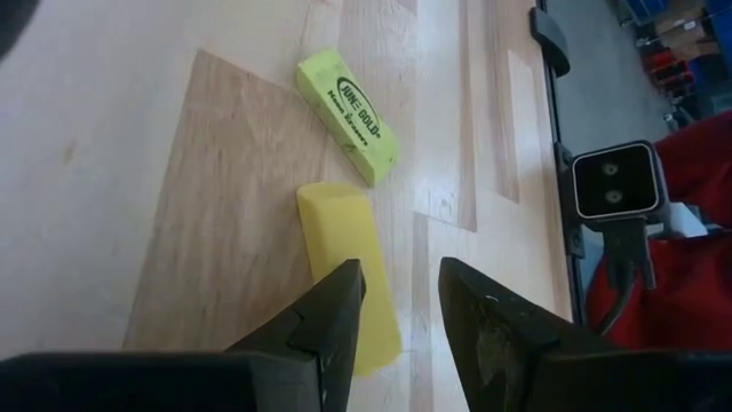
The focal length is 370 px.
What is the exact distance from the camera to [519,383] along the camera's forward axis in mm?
62

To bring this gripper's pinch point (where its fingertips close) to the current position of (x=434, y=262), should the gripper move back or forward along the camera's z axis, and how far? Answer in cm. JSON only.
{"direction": "forward", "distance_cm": 4.2}

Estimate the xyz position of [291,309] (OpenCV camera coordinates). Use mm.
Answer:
(-15, 19, 72)

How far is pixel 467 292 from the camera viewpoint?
83 millimetres

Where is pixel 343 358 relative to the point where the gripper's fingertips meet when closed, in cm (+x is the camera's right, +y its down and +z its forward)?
(-1.5, 1.2, -3.2)

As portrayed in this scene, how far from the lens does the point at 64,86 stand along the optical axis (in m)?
0.078

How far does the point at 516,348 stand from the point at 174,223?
0.079 metres

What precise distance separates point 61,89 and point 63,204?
0.081 feet

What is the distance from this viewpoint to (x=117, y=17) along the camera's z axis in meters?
0.087

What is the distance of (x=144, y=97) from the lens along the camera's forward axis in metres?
0.089

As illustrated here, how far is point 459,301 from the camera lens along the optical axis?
0.088 m

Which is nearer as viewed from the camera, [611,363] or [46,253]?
[611,363]

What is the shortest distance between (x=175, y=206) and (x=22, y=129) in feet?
0.102

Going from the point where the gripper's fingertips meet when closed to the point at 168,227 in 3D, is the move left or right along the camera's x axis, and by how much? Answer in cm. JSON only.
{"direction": "left", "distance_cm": 5.7}

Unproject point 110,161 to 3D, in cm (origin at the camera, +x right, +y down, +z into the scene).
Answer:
(-5.7, -1.1, 8.1)

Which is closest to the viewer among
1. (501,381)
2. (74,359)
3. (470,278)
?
(74,359)

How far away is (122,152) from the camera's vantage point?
3.28 inches

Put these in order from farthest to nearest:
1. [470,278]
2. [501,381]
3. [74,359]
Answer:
1. [470,278]
2. [501,381]
3. [74,359]

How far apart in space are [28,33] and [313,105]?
0.233ft

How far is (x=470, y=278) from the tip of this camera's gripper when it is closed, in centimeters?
2.5

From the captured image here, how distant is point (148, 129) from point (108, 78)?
1.4 centimetres

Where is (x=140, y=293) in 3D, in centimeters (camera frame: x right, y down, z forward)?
(-5.0, 1.8, 8.1)

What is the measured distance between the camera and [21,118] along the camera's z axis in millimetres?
72

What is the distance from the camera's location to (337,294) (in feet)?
0.264

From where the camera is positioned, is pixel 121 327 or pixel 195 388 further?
pixel 121 327

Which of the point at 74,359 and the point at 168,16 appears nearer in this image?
the point at 74,359
